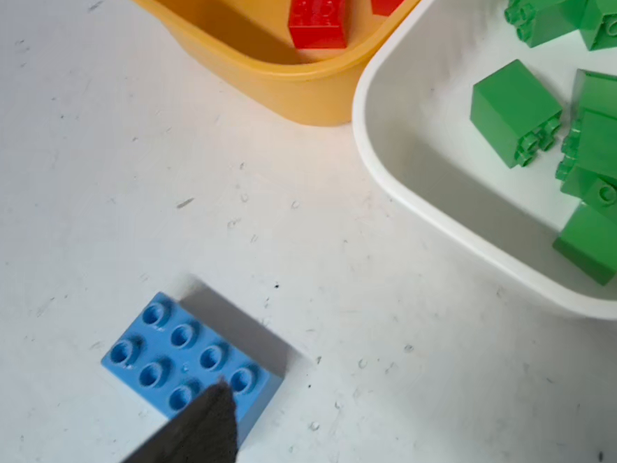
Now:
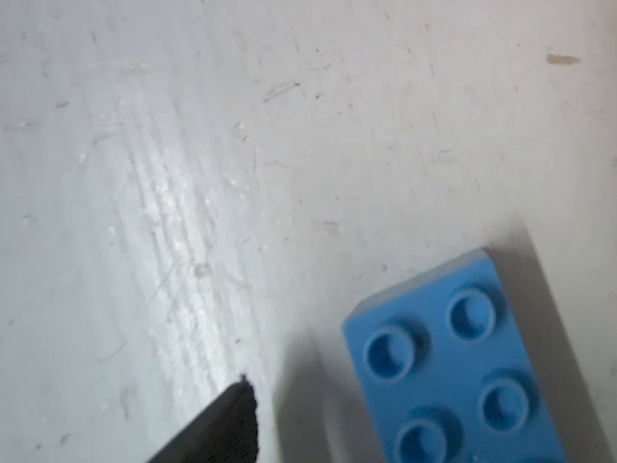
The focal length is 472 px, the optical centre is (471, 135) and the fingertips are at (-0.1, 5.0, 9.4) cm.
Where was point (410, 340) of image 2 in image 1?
[132, 342]
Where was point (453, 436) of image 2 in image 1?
[166, 363]
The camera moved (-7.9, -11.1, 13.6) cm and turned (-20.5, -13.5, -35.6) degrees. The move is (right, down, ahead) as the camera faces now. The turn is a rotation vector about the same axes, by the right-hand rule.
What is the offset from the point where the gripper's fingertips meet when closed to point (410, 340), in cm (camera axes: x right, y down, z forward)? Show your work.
Match in image 1: (132, 342)
Lens distortion: small
With the camera's turn undone = (132, 342) rotated by (20.5, 13.5, 35.6) degrees = (277, -10)
Parallax in y = -10 - 340 = -350 px
Pixels from centre = -10 - 135 = -145 px
Depth = (focal length · move down - pixels from centre · move ahead) / parallax = (472 · (-11.1) - (-145) · 13.6) / (-350) = (-5239.2 - (-1972)) / (-350) = -3267.2 / (-350) = 9.3 cm
Right of the camera ≈ -1.2 cm
Down from the camera ≈ 3.8 cm
Offset = (right, down, depth) - fingertips = (-1.2, 3.8, 9.3) - (-0.1, 5.0, 9.4) = (-1.1, -1.2, -0.1) cm
Between the fingers? maybe
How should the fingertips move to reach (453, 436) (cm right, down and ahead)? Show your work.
Match in image 1: (166, 363)
Lens distortion: small
With the camera's turn undone = (166, 363) rotated by (20.5, 13.5, 35.6) degrees = (293, 22)
Parallax in y = 22 - 436 = -414 px
Pixels from centre = 22 - 135 = -113 px
Depth = (focal length · move down - pixels from centre · move ahead) / parallax = (472 · (-11.1) - (-113) · 13.6) / (-414) = (-5239.2 - (-1536.8)) / (-414) = -3702.4 / (-414) = 8.9 cm
Right of the camera ≈ -0.3 cm
Down from the camera ≈ 5.3 cm
Offset = (right, down, depth) - fingertips = (-0.3, 5.3, 8.9) - (-0.1, 5.0, 9.4) = (-0.2, 0.3, -0.5) cm
Between the fingers? yes
